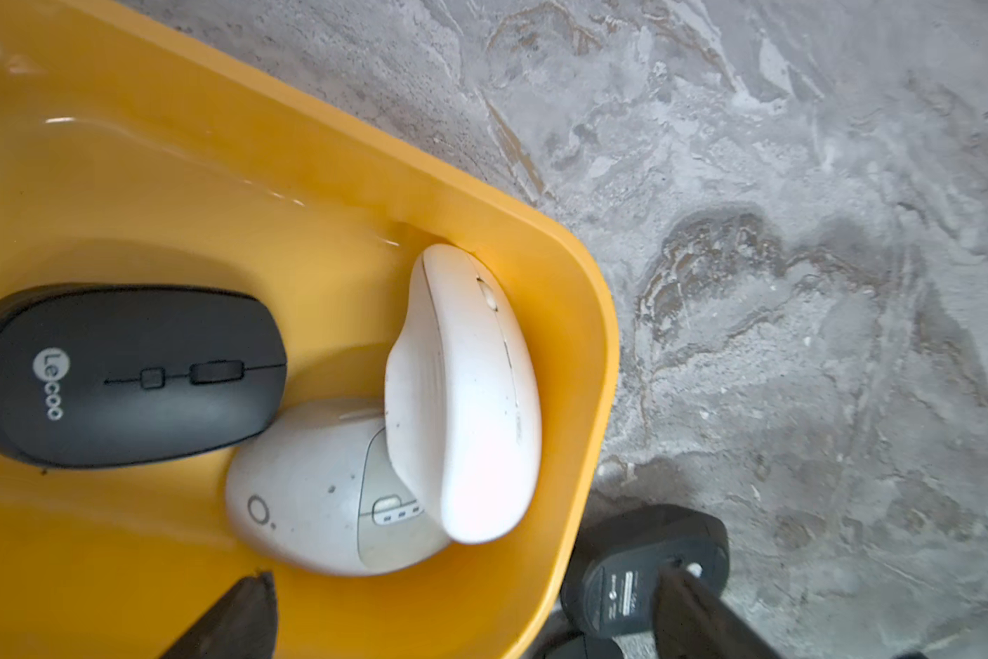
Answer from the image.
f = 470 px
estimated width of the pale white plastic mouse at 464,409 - 5.9cm
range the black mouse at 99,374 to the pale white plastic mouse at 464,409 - 11.7cm
